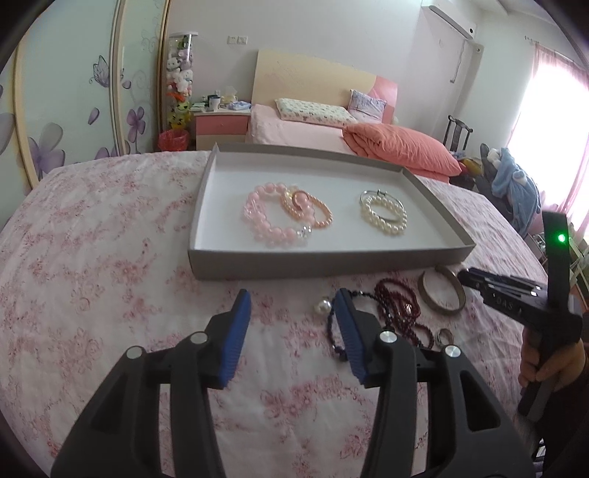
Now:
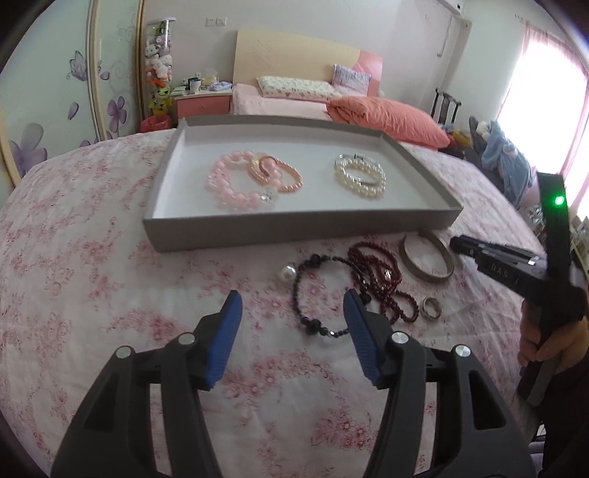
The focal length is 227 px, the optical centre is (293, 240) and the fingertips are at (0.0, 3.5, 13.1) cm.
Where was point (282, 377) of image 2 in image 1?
[317, 399]
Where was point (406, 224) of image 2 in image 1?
[425, 261]
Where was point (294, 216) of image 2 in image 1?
[332, 256]
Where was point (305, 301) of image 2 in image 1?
[338, 332]
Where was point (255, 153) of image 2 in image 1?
[287, 186]
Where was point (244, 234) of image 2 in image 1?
[285, 269]
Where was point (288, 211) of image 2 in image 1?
[323, 251]
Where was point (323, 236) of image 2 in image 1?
[352, 272]
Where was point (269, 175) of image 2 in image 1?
[302, 211]
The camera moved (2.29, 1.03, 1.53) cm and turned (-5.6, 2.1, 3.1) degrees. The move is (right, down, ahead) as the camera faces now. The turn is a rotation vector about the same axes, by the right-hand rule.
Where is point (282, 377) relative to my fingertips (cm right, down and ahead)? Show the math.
Match in image 1: (317, 399)
Lens distortion: too large to triangulate
Estimated depth ≈ 11.4 cm
Right of the camera ≈ -0.6 cm
Down from the camera ≈ 8.0 cm
From the fingertips = (right, down, depth) − fingertips = (-0.6, 8.0, 11.4) − (0.0, 3.5, 13.1) = (-0.6, 4.5, -1.7) cm
Would closing now pinch that exact spot? no
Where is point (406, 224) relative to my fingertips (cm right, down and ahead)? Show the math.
Match in image 1: (425, 261)
Lens distortion: too large to triangulate
Estimated depth ≈ 20.6 cm
Right of the camera ≈ 11.3 cm
Down from the camera ≈ -1.5 cm
From the fingertips = (right, down, depth) − fingertips = (11.3, -1.5, 20.6) − (0.0, 3.5, 13.1) = (11.3, -5.0, 7.5) cm
Would closing now pinch that exact spot? no
